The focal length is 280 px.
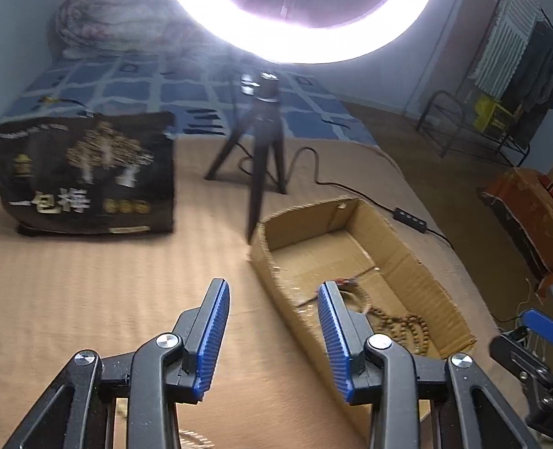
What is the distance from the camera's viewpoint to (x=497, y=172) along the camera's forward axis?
1892 mm

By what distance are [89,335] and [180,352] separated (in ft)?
0.756

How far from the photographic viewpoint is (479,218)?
1.257 meters

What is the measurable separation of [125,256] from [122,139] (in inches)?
5.31

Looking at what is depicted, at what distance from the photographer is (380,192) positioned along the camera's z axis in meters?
0.513

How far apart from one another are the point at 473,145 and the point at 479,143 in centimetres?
22.2

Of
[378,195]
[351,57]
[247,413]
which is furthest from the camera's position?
[378,195]

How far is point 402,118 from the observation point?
6.208ft

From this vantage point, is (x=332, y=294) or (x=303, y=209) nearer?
(x=332, y=294)

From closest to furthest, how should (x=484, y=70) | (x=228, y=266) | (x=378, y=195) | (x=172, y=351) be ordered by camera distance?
(x=172, y=351)
(x=228, y=266)
(x=378, y=195)
(x=484, y=70)

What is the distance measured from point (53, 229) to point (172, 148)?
189 millimetres

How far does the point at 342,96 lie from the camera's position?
175.7 cm

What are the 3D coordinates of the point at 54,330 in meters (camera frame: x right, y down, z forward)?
(-0.229, 0.112, 0.210)

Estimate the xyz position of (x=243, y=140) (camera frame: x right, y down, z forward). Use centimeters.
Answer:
(-6.2, -15.6, 50.9)

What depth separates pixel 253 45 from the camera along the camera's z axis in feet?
0.745

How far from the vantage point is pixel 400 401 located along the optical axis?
0.053 meters

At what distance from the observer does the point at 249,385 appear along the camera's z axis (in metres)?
0.240

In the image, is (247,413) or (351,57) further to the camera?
(351,57)

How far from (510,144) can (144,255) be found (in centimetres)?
317.4

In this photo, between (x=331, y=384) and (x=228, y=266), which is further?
(x=228, y=266)

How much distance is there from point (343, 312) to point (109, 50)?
3.506 ft

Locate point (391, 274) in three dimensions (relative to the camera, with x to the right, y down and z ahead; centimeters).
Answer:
(15.4, 6.7, 35.5)

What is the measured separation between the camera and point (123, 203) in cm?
28.2
